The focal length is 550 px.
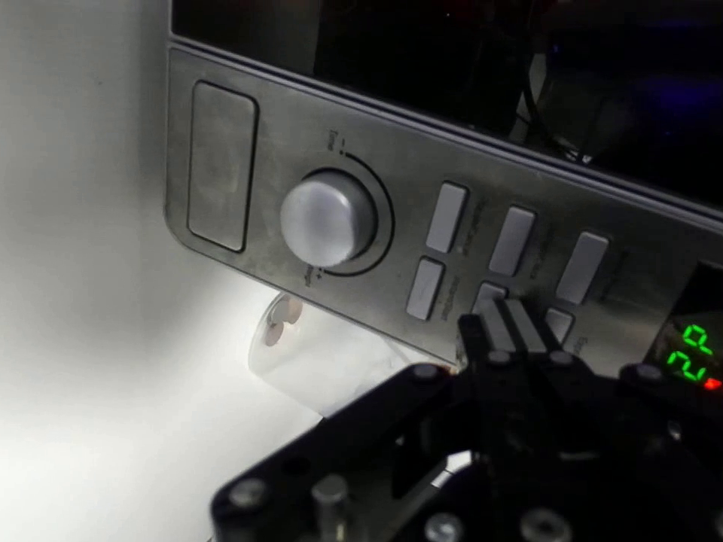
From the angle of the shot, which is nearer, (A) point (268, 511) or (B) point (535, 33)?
(A) point (268, 511)

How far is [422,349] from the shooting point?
0.670ft

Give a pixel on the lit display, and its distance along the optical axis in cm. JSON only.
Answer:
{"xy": [715, 324], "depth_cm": 15.3}

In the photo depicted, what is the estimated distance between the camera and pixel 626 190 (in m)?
0.150

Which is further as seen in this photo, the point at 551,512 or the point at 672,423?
the point at 672,423

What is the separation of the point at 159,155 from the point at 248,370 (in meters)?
0.206

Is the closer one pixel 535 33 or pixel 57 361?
pixel 535 33

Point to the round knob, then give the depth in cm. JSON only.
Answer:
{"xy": [328, 219], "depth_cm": 18.8}

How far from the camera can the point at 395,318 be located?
0.671 feet

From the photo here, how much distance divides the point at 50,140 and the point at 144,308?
0.336 feet

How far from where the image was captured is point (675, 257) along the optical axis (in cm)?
15.1

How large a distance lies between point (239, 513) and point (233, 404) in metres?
0.344

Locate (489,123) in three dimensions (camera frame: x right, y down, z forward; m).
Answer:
(0.039, -0.045, 0.165)

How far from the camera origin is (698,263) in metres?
0.148

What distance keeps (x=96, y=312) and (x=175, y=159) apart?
7.9cm

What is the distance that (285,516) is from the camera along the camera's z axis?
0.083 m

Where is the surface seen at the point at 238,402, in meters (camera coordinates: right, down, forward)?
(-0.091, 0.098, 0.420)

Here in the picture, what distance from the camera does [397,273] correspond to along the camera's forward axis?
0.196 m

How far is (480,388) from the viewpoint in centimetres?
11.1
